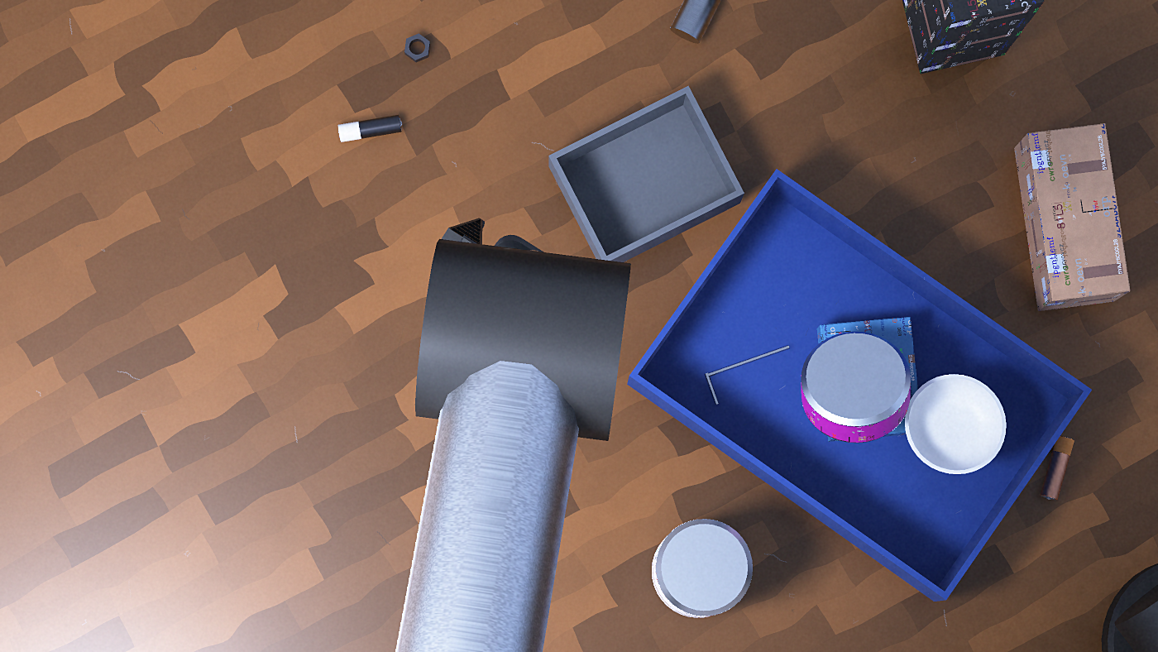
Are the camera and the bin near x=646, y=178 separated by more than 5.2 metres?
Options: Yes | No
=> No
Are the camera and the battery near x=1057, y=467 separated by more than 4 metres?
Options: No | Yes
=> No
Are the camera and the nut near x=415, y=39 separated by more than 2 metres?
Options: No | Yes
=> Yes
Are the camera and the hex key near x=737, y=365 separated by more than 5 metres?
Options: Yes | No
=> No
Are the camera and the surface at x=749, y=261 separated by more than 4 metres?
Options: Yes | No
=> No
